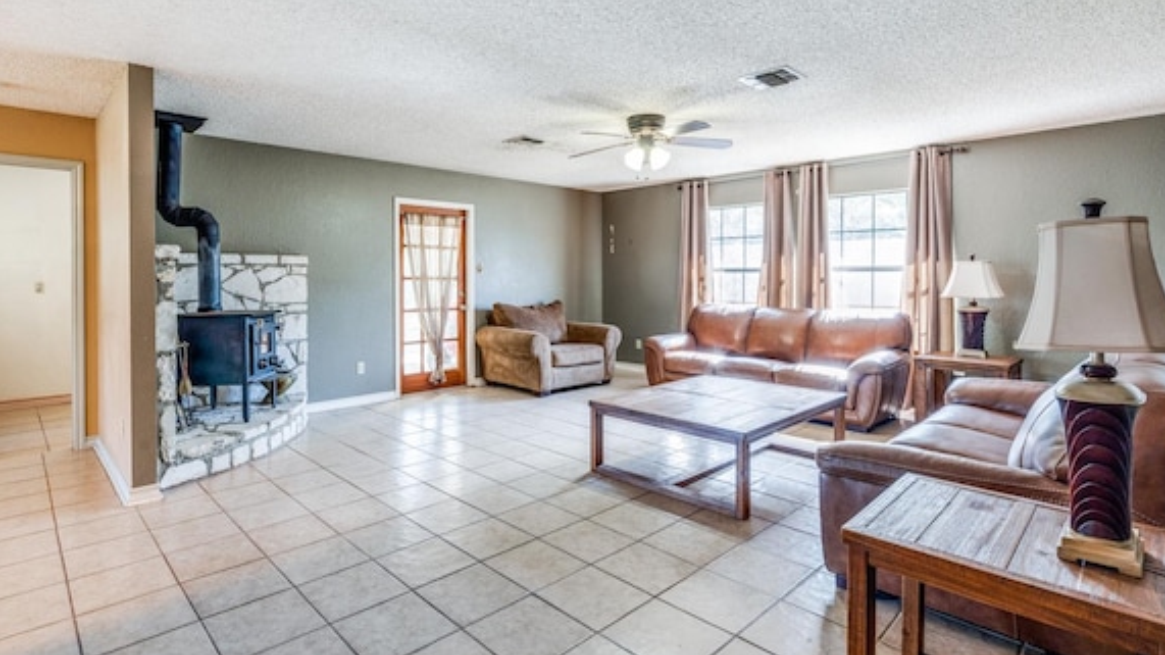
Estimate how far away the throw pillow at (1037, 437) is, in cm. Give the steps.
Edge pixels: (1058, 383), (1032, 472)
Real size ≈ 32.3 cm
Size in the image = √((1058 - 1032)² + (472 - 383)²) = 93 px
Focal length ≈ 600 px
Distance from the camera = focal length · real size / size in the image = 600 · 32.3 / 93 = 208.4 cm
